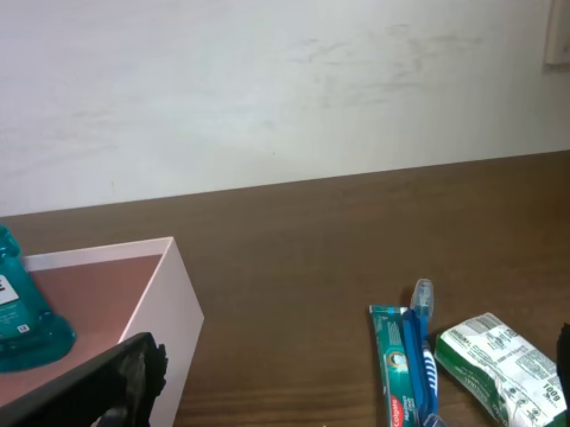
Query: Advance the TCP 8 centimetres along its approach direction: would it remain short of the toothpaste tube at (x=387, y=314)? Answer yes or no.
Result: yes
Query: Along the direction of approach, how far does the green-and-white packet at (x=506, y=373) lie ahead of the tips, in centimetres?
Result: 10.9 centimetres
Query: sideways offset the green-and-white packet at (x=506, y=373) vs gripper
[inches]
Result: 4.1 inches to the right
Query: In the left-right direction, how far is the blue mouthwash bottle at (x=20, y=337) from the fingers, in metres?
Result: 0.264 metres to the left
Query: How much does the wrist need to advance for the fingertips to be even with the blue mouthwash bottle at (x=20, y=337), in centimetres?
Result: 16.6 centimetres
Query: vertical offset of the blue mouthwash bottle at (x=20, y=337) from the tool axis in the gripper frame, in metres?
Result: 0.150 metres down
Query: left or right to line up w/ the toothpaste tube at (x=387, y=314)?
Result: right
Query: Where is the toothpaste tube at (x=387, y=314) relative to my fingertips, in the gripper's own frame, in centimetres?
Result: 3.6 centimetres to the right, then 14.4 centimetres down, then 19.1 centimetres forward
